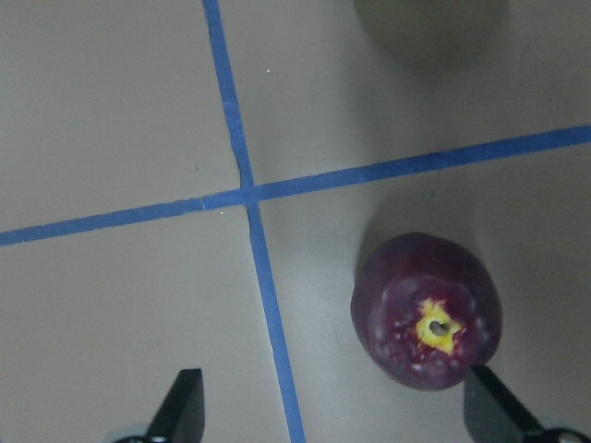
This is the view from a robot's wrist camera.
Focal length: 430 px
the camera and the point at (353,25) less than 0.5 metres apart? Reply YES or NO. YES
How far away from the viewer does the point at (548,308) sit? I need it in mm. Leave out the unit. 246
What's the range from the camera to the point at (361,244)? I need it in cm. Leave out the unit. 26.0
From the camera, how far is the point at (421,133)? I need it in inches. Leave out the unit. 9.7
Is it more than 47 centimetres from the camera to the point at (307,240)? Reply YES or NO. NO
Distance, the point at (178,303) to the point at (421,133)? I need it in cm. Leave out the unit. 18.7
